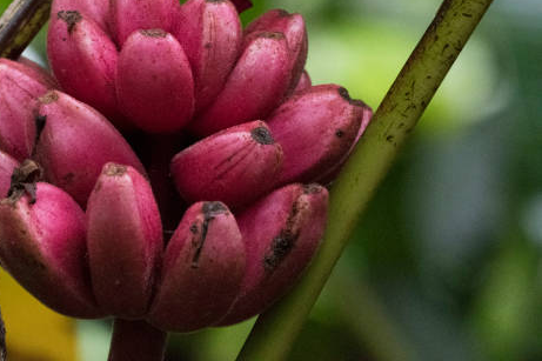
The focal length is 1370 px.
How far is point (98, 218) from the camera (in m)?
0.59
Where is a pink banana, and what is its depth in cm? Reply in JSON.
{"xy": [124, 241], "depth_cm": 59.3}
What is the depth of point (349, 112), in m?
0.65
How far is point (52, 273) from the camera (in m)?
0.61
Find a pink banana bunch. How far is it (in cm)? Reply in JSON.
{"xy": [156, 154], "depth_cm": 66.6}
